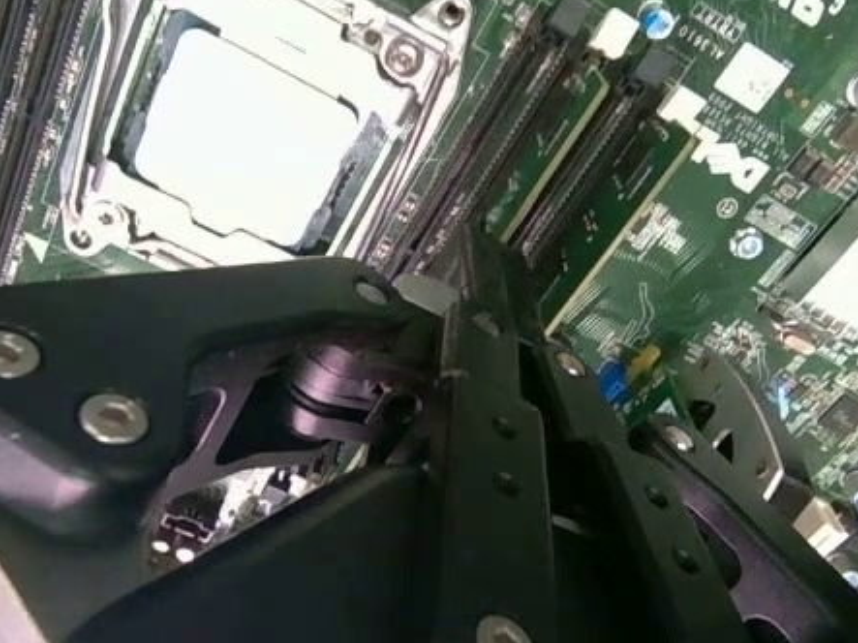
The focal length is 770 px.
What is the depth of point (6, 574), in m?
0.065
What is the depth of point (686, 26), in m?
0.169
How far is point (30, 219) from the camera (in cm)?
19.5
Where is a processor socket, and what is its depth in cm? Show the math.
Position in the image: (256, 122)
Edges: (99, 29), (411, 179)
Apparent size = √((411 - 99)² + (179 - 29)²) = 346 px
Physical size ≈ 7.7 cm
Depth = focal length × physical size / apparent size = 770 × 7.7 / 346 = 17.1 cm
